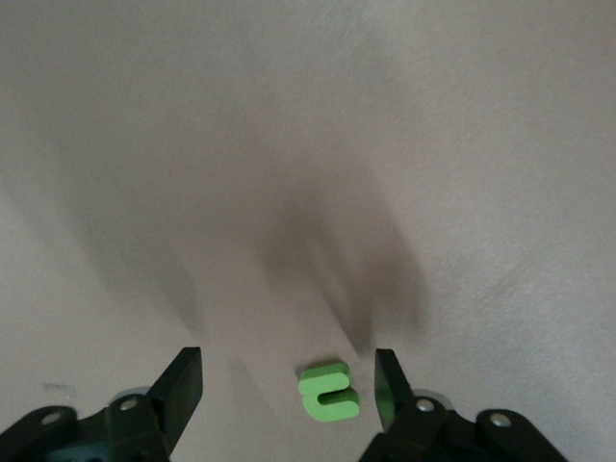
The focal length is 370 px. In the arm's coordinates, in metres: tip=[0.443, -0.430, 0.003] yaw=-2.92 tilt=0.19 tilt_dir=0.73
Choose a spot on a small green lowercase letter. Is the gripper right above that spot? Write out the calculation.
Small green lowercase letter: pixel (329, 391)
Spot straight below the gripper: (292, 363)
Gap right in the picture ≈ 0.018 m
Gap up in the picture ≈ -0.013 m
Picture right, in the arm's axes = (cos(yaw), sin(yaw)) = (cos(-2.92), sin(-2.92)) = (-0.976, -0.220)
Picture up, in the arm's axes = (-sin(yaw), cos(yaw)) = (0.220, -0.976)
Move = gap right * picture right + gap up * picture up = 0.018 * (-0.976, -0.220) + (-0.013) * (0.220, -0.976) = (-0.020, 0.009) m
New position = tip + move = (0.443, -0.430) + (-0.020, 0.009) = (0.423, -0.421) m
Distance to move = sqrt((-0.020)^2 + 0.009^2) = 0.022 m
Lined up (within 0.02 m)? 0.022 >= 0.02, so no
